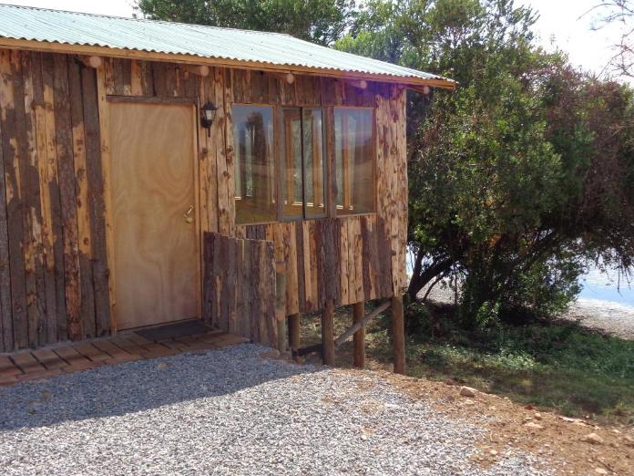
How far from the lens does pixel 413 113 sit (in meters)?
13.1

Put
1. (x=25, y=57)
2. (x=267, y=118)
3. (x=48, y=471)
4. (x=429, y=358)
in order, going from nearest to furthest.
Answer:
(x=48, y=471), (x=25, y=57), (x=267, y=118), (x=429, y=358)

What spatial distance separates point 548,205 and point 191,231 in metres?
7.24

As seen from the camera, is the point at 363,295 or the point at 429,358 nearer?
the point at 363,295

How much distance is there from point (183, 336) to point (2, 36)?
112 inches

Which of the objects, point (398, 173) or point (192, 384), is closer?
point (192, 384)

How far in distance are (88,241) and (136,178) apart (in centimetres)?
71

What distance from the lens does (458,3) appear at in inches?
579

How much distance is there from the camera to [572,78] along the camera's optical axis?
504 inches

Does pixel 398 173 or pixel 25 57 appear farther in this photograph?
pixel 398 173

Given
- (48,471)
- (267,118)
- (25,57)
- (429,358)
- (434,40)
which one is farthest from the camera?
(434,40)

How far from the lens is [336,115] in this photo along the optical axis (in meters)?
7.53

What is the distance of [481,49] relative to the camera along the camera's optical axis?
46.8ft

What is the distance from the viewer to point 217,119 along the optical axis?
6.66 metres

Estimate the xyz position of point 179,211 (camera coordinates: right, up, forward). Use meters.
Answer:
(-1.29, 0.26, 6.61)

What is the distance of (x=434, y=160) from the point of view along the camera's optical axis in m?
11.9

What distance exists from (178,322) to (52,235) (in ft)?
4.81

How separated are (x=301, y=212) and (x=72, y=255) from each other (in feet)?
7.95

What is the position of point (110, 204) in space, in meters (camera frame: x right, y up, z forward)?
(-1.80, 0.29, 6.15)

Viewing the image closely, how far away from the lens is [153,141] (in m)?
6.38

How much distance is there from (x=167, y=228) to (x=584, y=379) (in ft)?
22.8

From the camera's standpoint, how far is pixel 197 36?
7989 mm

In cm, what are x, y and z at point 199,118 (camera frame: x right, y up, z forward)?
(-111, 113, 655)
